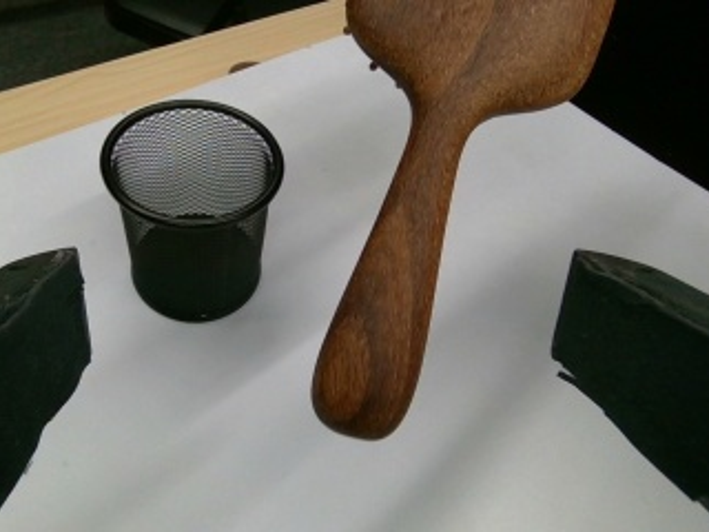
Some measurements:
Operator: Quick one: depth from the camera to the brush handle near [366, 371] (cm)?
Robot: 13.4 cm
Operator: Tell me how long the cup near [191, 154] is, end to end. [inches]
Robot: 5.0 in
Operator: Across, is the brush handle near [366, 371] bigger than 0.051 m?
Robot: no
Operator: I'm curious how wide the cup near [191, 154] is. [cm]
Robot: 8.2 cm
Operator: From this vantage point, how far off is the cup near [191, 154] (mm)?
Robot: 289 mm
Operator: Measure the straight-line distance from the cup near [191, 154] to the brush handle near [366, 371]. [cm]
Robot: 20.0 cm
